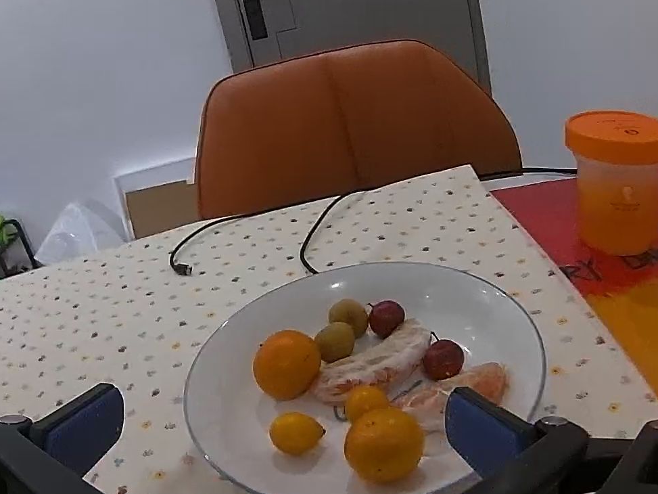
1. Measure the width of the large orange @ x=287, y=360 from the image. In centimeters, please.
It measures about 3.8 centimetres.
2. Estimate the small yellow fruit @ x=295, y=434's real width, not how big it looks in the image. In centimeters, please.
2.6 centimetres, roughly.
3. So how far away from us is the large orange @ x=287, y=360 in this picture? In centimeters, please.
The depth is 29.7 centimetres.
4. Could you estimate how far the white plate @ x=227, y=412 is from the camera? In centimeters, please.
It's about 29.2 centimetres away.
